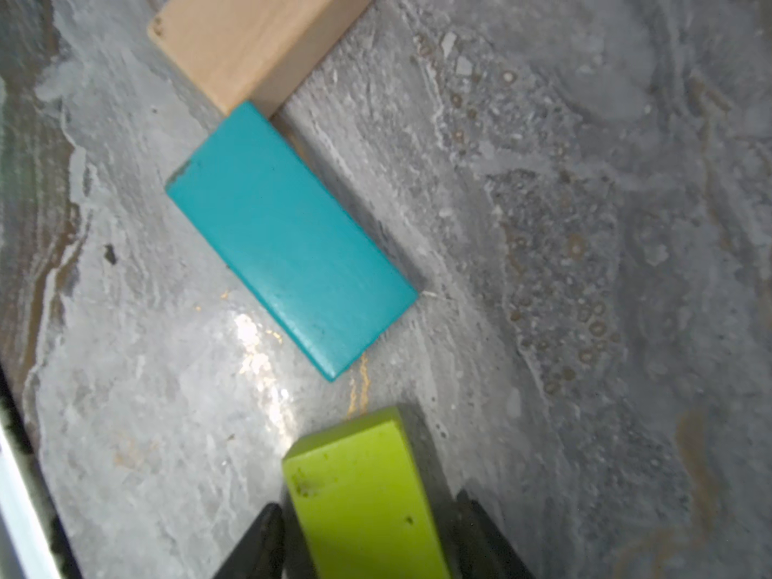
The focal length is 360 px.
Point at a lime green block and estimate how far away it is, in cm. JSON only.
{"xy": [348, 467], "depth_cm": 7.9}
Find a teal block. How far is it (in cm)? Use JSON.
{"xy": [265, 212], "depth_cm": 8.5}
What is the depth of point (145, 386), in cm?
9.9
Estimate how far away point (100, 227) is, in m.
0.099
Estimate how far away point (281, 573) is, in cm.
7.1
